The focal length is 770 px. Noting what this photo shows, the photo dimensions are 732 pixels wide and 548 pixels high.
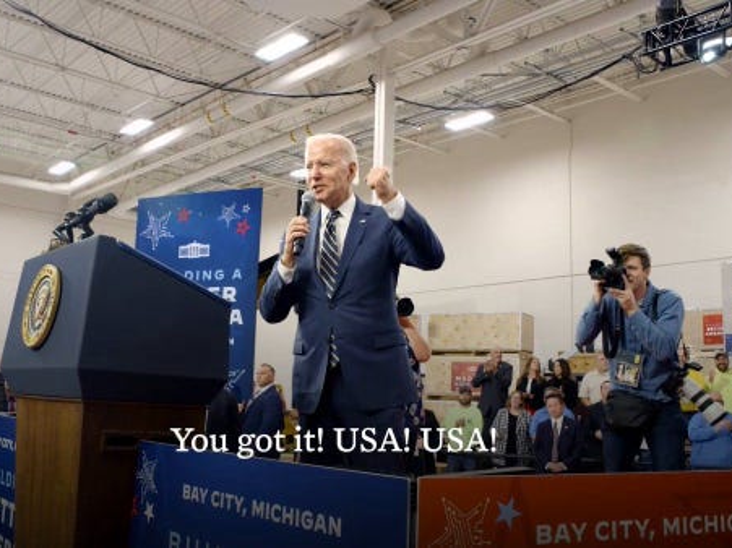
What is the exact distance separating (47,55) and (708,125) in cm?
979

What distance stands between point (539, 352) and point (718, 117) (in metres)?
4.29

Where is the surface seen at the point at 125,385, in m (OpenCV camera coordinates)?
(-0.65, 0.30, 2.07)

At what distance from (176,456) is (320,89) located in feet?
35.1

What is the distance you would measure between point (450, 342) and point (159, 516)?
11155mm

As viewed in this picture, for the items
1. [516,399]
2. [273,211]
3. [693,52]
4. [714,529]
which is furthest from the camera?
[273,211]

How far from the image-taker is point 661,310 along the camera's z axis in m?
3.21

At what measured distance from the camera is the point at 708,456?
8194 mm

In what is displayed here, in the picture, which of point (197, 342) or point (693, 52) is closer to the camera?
point (197, 342)

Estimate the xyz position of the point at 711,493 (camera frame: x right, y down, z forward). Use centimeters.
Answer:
(74, 47, 168)

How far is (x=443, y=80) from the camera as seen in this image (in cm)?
1036

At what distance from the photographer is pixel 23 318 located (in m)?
2.39

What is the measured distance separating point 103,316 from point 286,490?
2.54 ft

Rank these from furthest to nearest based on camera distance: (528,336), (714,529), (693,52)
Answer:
(528,336) → (693,52) → (714,529)

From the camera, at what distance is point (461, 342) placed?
12771mm

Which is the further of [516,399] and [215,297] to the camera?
[516,399]

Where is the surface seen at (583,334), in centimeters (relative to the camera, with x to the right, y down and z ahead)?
(95, 27, 340)

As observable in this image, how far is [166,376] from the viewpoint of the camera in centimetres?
216

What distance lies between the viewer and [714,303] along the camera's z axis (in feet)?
34.7

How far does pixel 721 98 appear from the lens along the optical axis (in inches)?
431

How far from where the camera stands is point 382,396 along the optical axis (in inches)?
77.0

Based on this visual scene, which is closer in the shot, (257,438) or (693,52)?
(257,438)

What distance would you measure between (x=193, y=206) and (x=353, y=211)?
11.8 feet
